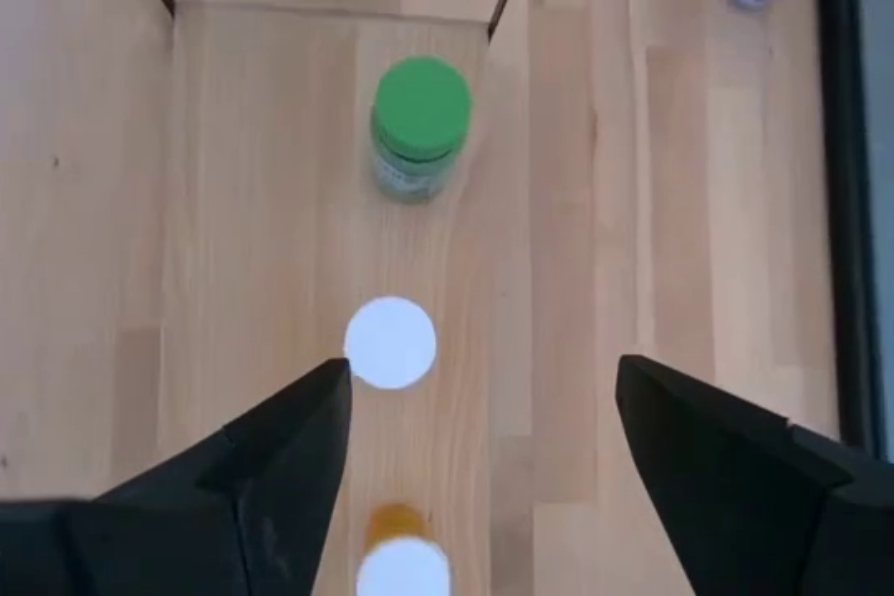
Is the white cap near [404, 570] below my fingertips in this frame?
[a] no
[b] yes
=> [b] yes
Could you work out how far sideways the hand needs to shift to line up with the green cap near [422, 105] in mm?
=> left 16 millimeters
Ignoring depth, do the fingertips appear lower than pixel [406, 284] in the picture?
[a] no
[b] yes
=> [b] yes
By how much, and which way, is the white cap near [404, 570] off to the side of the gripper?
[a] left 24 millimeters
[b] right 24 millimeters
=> [a] left 24 millimeters
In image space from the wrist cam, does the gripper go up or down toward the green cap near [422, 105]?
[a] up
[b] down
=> [a] up
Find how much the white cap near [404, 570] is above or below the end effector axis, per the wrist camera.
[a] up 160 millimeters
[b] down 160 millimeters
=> [b] down 160 millimeters
